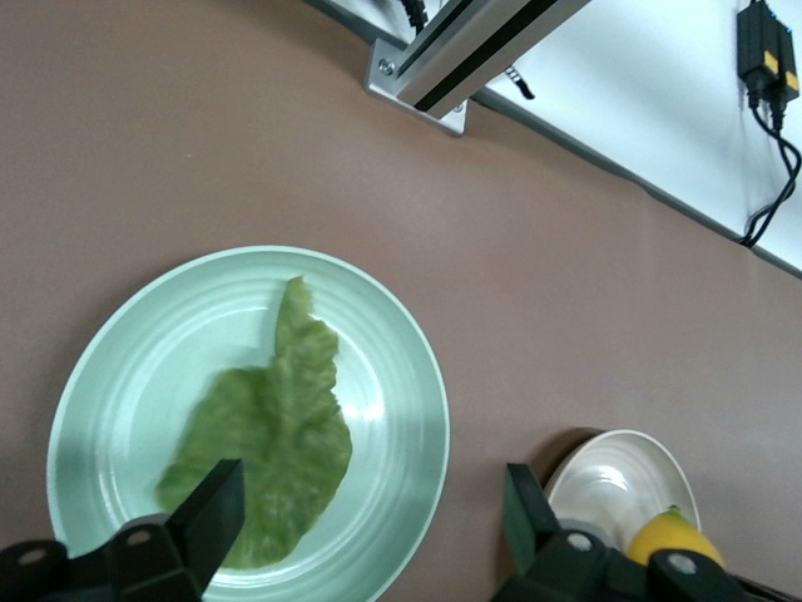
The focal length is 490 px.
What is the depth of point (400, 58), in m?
0.334
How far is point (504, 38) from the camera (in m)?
0.265
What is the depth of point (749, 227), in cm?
58.8
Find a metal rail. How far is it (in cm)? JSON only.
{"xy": [464, 52], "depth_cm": 28.1}
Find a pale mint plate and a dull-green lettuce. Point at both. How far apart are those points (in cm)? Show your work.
Pale mint plate: pixel (401, 364), depth ≈ 29.3 cm
Dull-green lettuce: pixel (271, 433), depth ≈ 25.1 cm
Difference across the image ≈ 7.4 cm
Depth difference = 29.3 - 25.1 = 4.2 cm
Distance = √(difference across the image² + depth difference²) = √(7.4² + 4.2²) = 8.5 cm
